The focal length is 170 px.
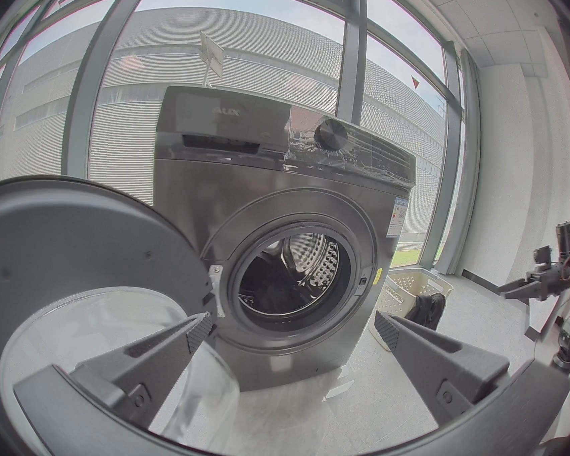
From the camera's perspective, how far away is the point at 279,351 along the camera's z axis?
0.437 metres

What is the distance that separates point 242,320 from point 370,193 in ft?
1.337

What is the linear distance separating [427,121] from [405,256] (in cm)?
138.1

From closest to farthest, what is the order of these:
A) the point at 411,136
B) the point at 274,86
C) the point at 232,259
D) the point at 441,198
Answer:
1. the point at 232,259
2. the point at 274,86
3. the point at 411,136
4. the point at 441,198

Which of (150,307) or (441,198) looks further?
(441,198)

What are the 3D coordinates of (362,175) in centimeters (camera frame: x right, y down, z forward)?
(15.9, -10.9, 33.4)

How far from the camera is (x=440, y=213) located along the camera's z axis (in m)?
1.466

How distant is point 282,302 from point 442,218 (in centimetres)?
193.6

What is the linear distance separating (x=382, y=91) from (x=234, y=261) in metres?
1.399

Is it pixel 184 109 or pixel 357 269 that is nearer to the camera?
pixel 184 109

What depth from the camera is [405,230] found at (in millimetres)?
1470

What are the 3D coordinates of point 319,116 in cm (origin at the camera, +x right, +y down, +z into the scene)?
(6.1, -20.2, 28.0)

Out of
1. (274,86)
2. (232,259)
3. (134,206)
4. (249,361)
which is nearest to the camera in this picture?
(134,206)

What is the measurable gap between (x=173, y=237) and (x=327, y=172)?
269mm

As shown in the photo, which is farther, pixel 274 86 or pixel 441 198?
pixel 441 198

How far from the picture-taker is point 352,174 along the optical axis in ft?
1.073

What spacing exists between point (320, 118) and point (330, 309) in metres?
0.471

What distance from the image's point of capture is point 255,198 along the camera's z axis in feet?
0.942

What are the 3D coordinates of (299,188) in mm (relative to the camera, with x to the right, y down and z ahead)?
(25, -70, 308)

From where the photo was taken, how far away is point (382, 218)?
39.5 cm

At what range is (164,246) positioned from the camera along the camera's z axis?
16.4 cm

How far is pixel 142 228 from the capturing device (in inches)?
5.31

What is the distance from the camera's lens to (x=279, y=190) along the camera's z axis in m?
0.295
